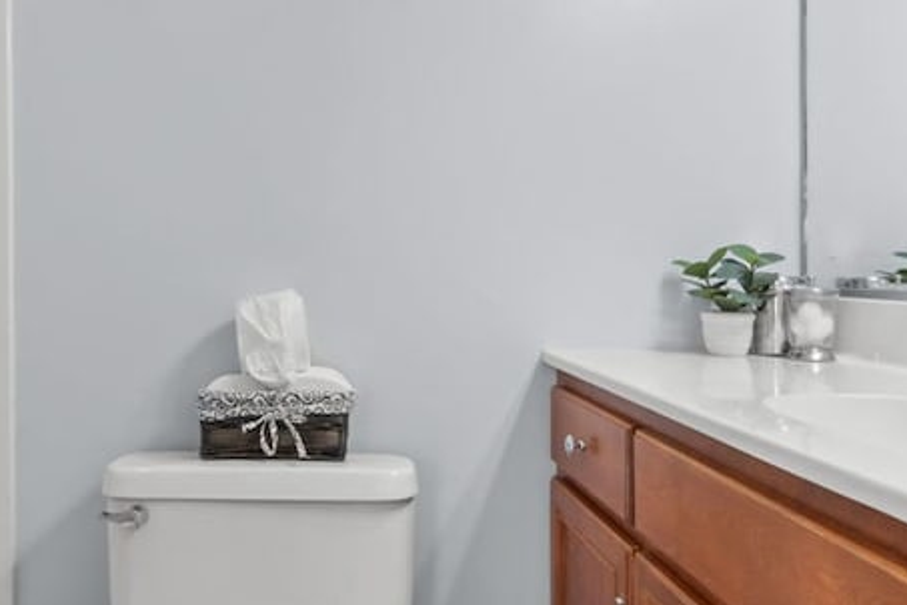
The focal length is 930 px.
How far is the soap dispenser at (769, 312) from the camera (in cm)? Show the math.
Endpoints: (777, 276), (774, 357)
True size ~ 13.8 cm
Size in the image = sqrt((777 - 774)**2 + (357 - 276)**2) = 81 px
Depth = focal length * true size / size in the image = 930 * 13.8 / 81 = 158.4 cm
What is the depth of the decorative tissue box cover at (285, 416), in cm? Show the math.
Endpoints: (199, 416), (350, 416)
True size ~ 24.1 cm
Size in the image = 350 - 199 = 151 px
Depth = focal length * true size / size in the image = 930 * 24.1 / 151 = 148.4 cm
